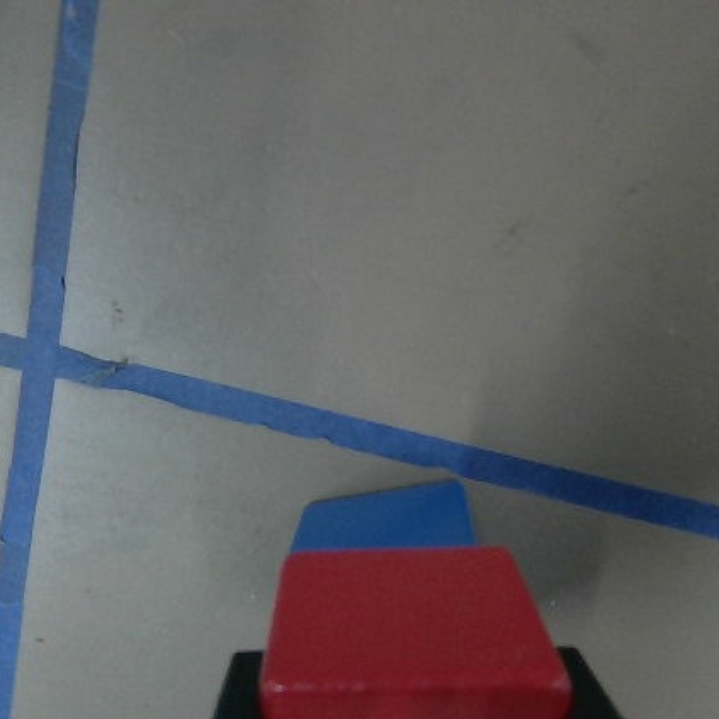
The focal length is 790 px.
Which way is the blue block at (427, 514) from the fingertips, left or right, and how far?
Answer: Roughly 10mm right.
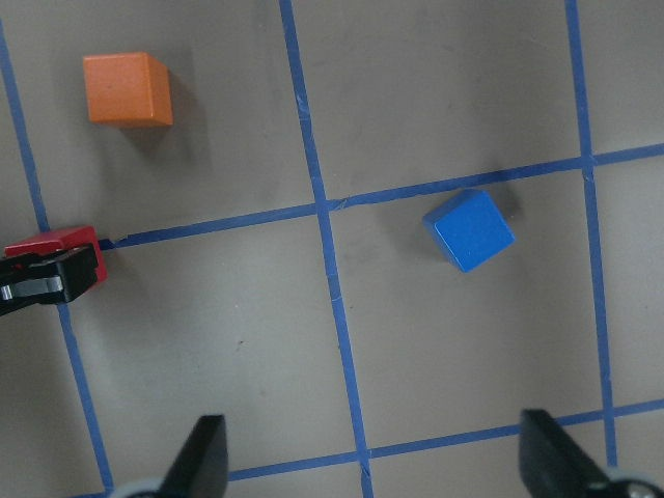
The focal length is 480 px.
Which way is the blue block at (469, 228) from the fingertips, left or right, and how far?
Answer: Roughly 94mm right.
